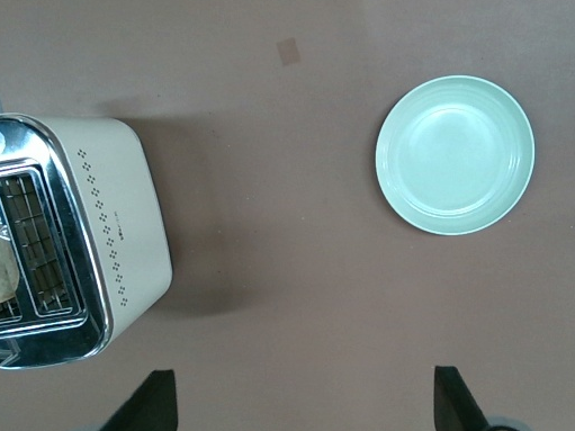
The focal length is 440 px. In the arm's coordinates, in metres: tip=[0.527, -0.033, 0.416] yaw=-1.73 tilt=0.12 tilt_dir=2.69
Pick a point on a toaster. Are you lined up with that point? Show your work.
Toaster: at (65, 186)
Where the gripper would land: (338, 194)
Offset right in the picture ≈ -0.248 m
Offset up in the picture ≈ 0.043 m
Picture right, in the arm's axes = (cos(yaw), sin(yaw)) = (cos(-1.73), sin(-1.73)) = (-0.159, -0.987)
Picture up, in the arm's axes = (-sin(yaw), cos(yaw)) = (0.987, -0.159)
Move = offset right × picture right + offset up × picture up = -0.248 × (-0.159, -0.987) + 0.043 × (0.987, -0.159) = (0.082, 0.238) m
Target = tip + move = (0.527, -0.033) + (0.082, 0.238) = (0.609, 0.205) m
Length of the move = √(0.082² + 0.238²) = 0.252 m
Lined up (within 0.02 m)? 0.252 ≥ 0.02, so no
